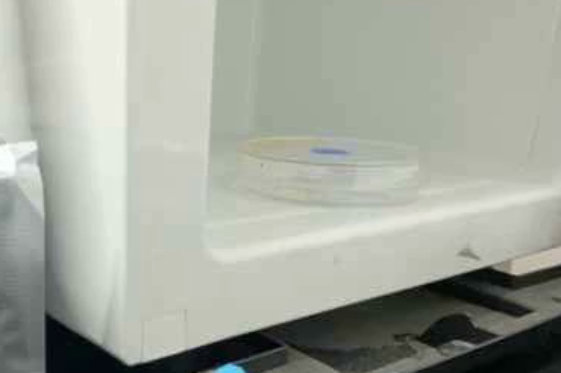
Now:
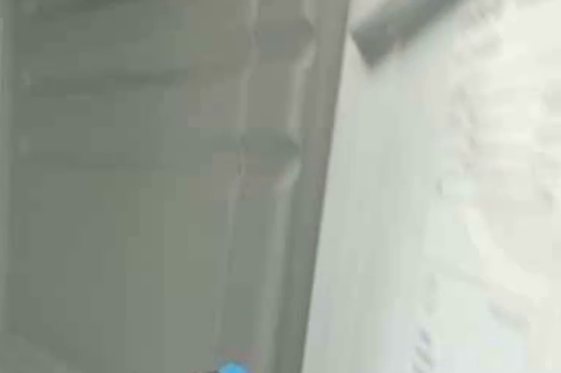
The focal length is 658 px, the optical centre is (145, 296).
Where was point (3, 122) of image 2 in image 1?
out of view
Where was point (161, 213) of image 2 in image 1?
out of view
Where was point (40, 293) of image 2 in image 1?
[317, 82]
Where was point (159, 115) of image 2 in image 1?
out of view
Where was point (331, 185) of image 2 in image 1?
out of view
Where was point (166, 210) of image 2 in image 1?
out of view
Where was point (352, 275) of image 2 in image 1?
out of view
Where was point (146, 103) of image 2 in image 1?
out of view
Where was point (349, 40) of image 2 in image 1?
out of view
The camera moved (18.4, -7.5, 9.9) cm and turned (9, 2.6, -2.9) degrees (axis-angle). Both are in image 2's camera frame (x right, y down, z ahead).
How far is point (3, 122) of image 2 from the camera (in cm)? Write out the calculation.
In image 1: out of view, so can't triangulate
Estimated depth ≈ 45.3 cm
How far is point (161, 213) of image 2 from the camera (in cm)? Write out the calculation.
In image 1: out of view, so can't triangulate
Estimated depth ≈ 33.1 cm
